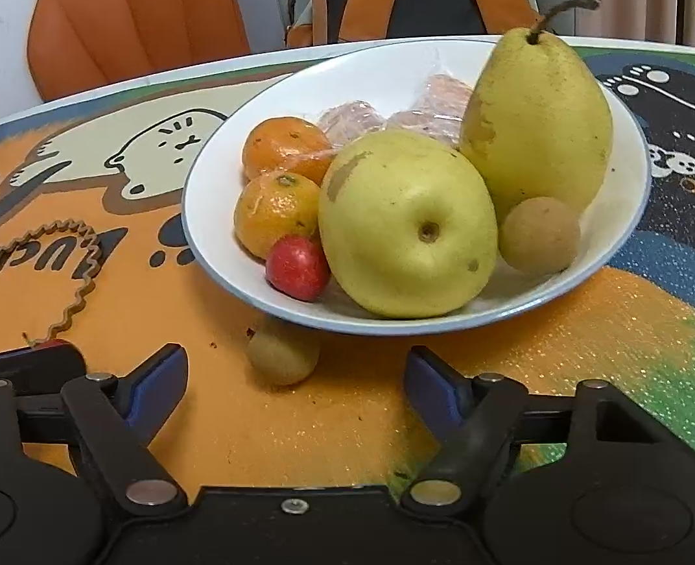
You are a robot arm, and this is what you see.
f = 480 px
[INFO] the surface at (x=681, y=279) distance from lens: 16.8 cm
[INFO] deeper of the surface at (x=246, y=295) and the surface at (x=483, y=317): the surface at (x=246, y=295)
[INFO] measured depth of the surface at (x=382, y=363): 17.7 cm
[INFO] camera proximity the surface at (x=474, y=46) vs the surface at (x=605, y=368): the surface at (x=605, y=368)
[INFO] straight-line distance the surface at (x=246, y=295) to the surface at (x=605, y=368): 12.9 cm
[INFO] viewer distance to the surface at (x=312, y=461): 15.6 cm
